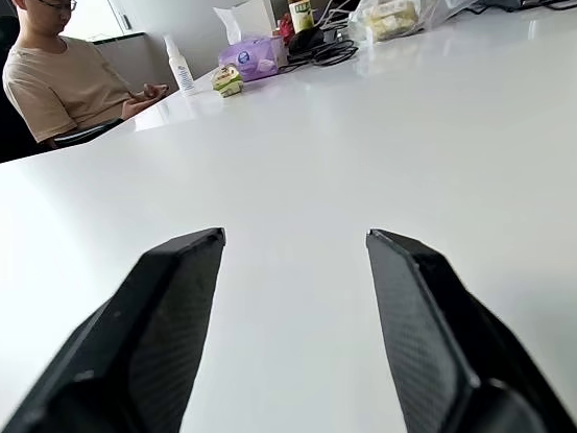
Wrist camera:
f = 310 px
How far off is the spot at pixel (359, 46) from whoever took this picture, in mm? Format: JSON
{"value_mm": 734}
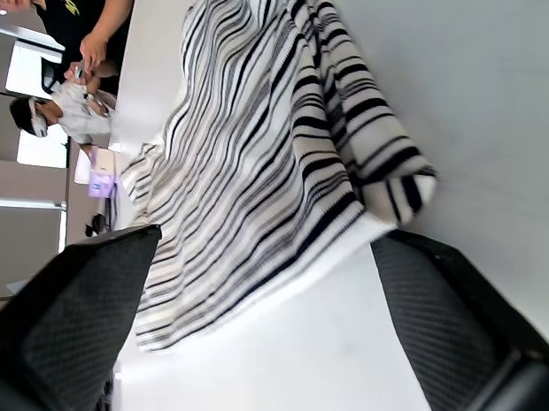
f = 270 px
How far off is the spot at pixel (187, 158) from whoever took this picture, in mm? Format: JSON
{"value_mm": 232}
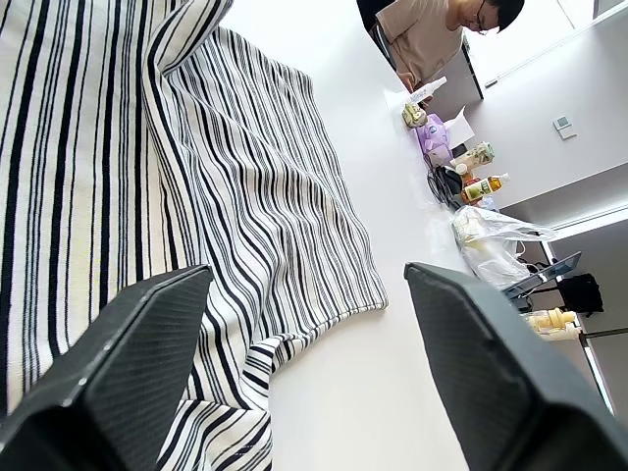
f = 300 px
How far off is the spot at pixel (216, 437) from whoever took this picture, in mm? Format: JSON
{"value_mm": 150}
